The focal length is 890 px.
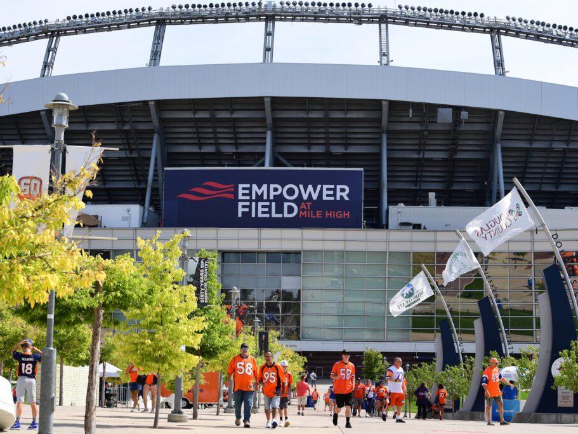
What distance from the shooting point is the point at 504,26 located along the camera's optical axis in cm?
7472

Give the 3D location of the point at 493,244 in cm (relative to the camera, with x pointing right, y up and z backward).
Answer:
(635, -85, -2758)

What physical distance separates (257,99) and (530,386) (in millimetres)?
47054

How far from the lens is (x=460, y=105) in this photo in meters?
72.7

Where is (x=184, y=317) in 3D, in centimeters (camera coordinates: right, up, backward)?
(-248, -239, -2115)

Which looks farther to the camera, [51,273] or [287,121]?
[287,121]

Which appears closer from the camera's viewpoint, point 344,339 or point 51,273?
point 51,273

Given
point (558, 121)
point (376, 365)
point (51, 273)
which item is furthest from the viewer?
point (558, 121)

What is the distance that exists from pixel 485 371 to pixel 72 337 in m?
23.3

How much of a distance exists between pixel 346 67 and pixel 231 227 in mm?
16140

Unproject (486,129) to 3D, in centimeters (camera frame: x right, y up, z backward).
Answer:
(1688, 749, -7591)

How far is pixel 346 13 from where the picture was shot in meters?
74.6

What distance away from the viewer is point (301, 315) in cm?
6987

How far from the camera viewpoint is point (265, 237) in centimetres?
6982

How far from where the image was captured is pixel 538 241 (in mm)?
67591

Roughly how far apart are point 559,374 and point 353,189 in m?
46.8

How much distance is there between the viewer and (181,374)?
962 inches

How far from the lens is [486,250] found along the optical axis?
2746cm

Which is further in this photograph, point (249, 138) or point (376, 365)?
point (249, 138)

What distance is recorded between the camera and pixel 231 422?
24.2 metres

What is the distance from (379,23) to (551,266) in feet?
179

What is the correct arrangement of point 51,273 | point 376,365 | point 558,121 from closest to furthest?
point 51,273
point 376,365
point 558,121

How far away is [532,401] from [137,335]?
11.1 meters
